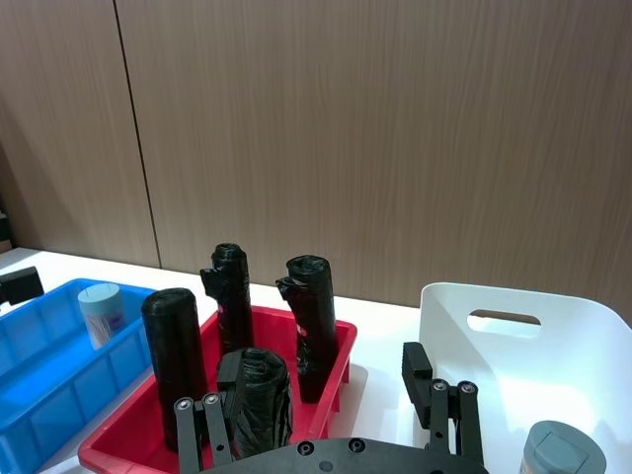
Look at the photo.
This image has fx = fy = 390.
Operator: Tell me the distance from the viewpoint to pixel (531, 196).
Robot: About 51.9 cm from the camera.
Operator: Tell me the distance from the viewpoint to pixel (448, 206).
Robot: About 55.8 cm from the camera.
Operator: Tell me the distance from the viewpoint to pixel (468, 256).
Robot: About 57.4 cm from the camera.
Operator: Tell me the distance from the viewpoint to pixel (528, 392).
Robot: About 44.3 cm from the camera.
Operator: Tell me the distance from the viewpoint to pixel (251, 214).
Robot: About 66.2 cm from the camera.
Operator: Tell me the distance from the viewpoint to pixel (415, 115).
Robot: About 52.8 cm from the camera.
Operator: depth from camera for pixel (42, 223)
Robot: About 82.2 cm.
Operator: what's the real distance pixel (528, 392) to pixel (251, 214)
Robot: They're about 46.9 cm apart.
